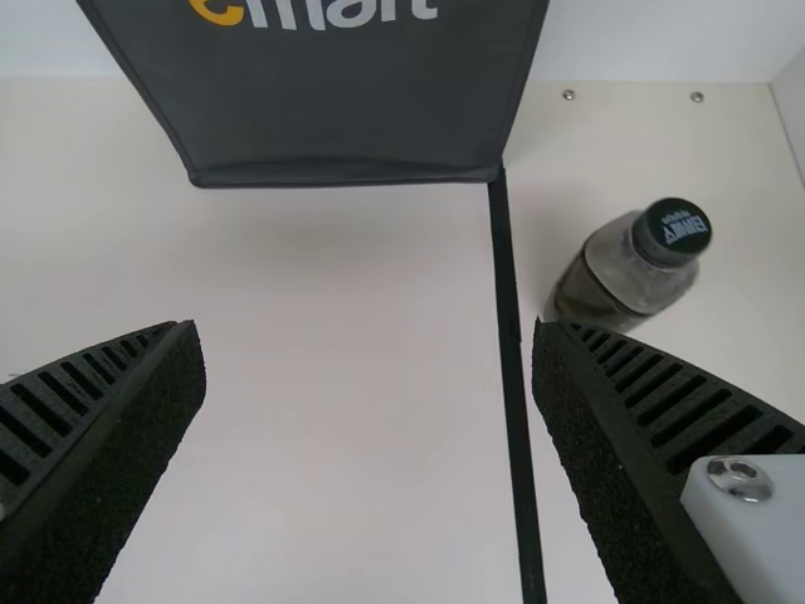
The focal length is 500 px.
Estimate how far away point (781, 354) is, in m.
0.43
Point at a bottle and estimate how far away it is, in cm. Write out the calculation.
Pixel: (635, 264)
Opposite edges: (606, 226), (659, 311)
Size in pixels = √((659 - 606)² + (311 - 226)²) = 100 px
True size ≈ 6.4 cm
Depth = focal length × true size / size in pixels = 500 × 6.4 / 100 = 32.0 cm
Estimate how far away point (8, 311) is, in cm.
42.3
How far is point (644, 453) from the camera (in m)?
0.07
